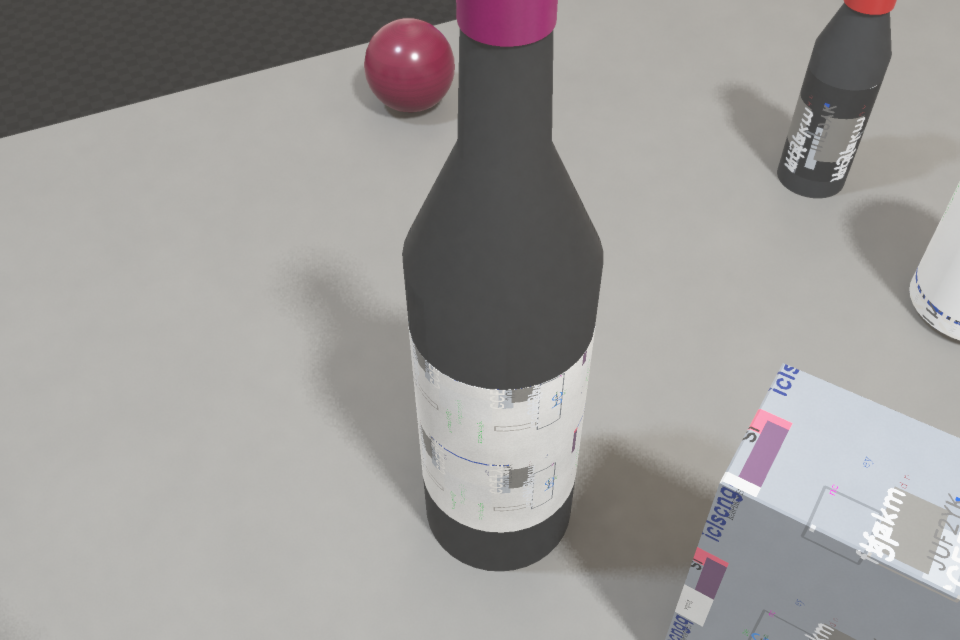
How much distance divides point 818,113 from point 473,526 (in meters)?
0.359

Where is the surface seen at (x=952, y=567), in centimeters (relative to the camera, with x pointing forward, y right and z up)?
(29.9, 14.9, -7.8)

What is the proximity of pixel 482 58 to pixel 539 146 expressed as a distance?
1.51 inches

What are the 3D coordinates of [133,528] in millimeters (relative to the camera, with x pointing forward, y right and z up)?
(489, -179, -108)

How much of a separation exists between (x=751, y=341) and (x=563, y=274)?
27.6 cm

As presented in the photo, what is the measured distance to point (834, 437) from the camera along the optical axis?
331 millimetres

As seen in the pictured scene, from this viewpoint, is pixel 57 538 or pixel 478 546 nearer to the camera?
pixel 478 546

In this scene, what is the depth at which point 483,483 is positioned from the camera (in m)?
0.411

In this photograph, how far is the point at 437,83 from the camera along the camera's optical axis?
2.246 ft

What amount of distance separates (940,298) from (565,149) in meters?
0.273

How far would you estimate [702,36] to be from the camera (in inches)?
31.03

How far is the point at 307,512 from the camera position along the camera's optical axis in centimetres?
49.4

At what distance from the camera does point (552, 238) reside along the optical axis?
323mm

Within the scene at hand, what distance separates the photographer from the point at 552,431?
15.37 inches

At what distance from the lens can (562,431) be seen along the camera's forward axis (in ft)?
1.302

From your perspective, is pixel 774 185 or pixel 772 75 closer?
pixel 774 185

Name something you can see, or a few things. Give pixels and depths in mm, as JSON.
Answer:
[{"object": "bottle", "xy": [502, 302], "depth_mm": 328}]

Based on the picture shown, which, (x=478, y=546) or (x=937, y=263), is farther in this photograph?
(x=937, y=263)
